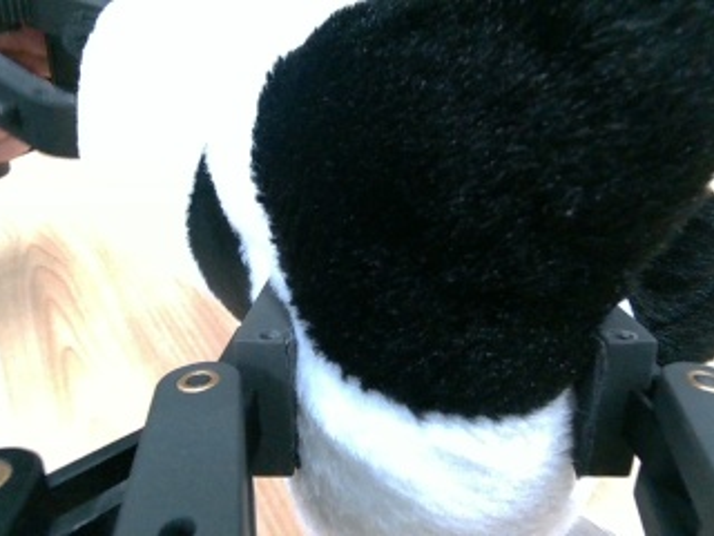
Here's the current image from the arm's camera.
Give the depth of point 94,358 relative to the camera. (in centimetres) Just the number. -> 28.5
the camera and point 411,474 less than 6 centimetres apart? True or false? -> false
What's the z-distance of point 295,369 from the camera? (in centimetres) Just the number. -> 8.2
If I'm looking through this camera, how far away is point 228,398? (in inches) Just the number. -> 2.5
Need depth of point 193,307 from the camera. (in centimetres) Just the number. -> 30.1
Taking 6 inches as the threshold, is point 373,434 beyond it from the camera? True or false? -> false
